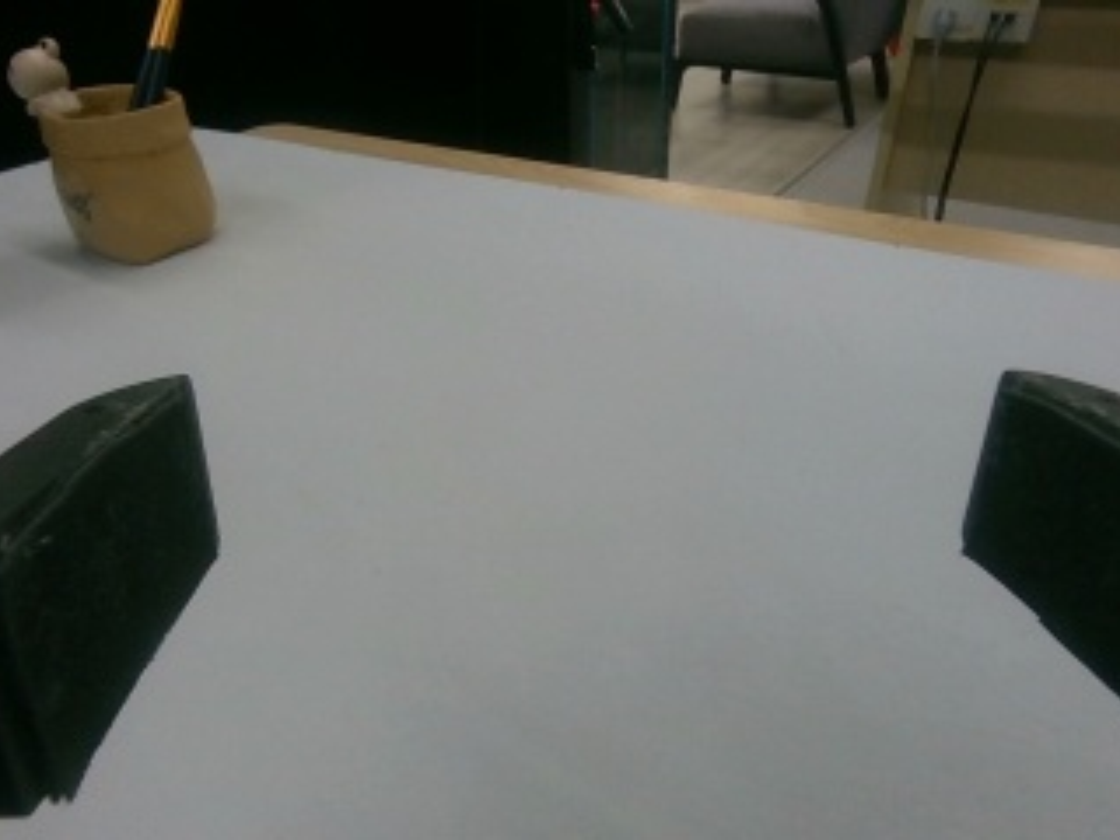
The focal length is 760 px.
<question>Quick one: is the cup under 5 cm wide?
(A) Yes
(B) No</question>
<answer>(B)</answer>
